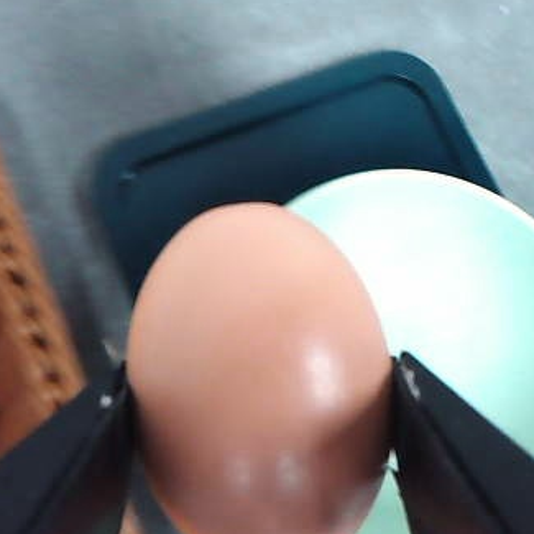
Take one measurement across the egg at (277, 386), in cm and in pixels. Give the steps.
Real span ≈ 3.9 cm
Endpoints: (136, 409), (389, 369)
Apparent span = √((389 - 136)² + (409 - 369)²) = 256 px
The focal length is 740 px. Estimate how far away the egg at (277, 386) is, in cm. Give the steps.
Distance from the camera = focal length · real span / apparent span = 740 · 3.9 / 256 = 11.3 cm
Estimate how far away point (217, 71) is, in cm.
34.1
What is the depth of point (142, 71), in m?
0.337
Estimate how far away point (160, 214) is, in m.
0.313
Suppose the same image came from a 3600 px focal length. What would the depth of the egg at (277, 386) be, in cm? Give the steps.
Distance from the camera = focal length · real span / apparent span = 3600 · 3.9 / 256 = 54.8 cm
